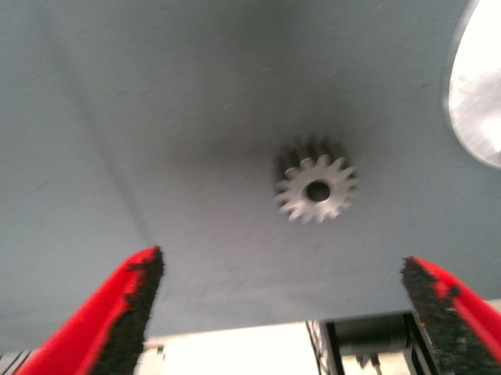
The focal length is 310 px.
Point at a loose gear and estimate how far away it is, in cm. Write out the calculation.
Position in the image: (315, 190)
Edge pixels: (285, 177), (354, 195)
Apparent span = sqrt((354 - 285)^2 + (195 - 177)^2) = 71 px
True span ≈ 3.7 cm
Distance from the camera = focal length * true span / apparent span = 310 * 3.7 / 71 = 16.2 cm
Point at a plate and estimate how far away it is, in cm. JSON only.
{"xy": [479, 94], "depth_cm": 14.4}
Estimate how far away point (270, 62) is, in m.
0.137
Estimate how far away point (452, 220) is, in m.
0.203
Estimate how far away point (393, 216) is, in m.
0.198
